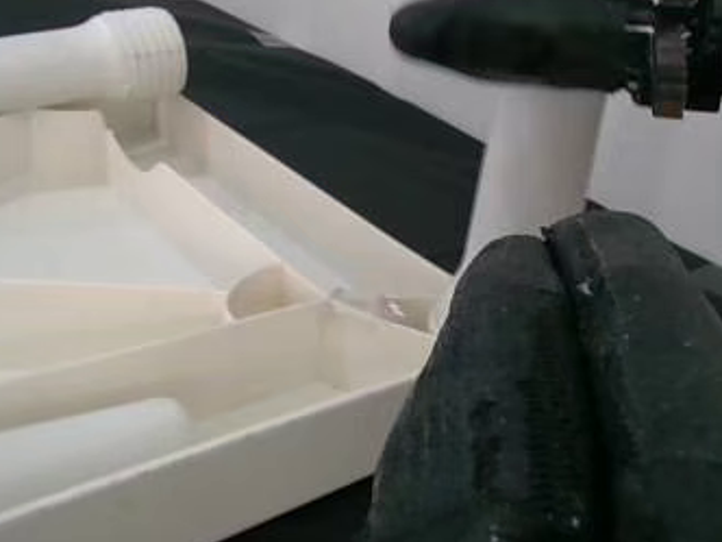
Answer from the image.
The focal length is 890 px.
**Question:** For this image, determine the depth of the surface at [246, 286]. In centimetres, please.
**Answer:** 35.0cm.

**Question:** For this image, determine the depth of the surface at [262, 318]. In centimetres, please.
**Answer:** 32.2cm.

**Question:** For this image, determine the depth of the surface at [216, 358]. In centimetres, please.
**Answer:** 31.7cm.

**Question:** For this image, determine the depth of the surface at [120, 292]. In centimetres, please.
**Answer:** 33.0cm.

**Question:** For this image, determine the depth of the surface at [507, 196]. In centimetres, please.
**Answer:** 28.7cm.

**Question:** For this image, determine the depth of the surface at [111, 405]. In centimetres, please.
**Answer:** 29.9cm.

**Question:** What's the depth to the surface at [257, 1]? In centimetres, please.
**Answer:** 83.7cm.

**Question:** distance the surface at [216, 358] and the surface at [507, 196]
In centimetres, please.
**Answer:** 11.3cm.

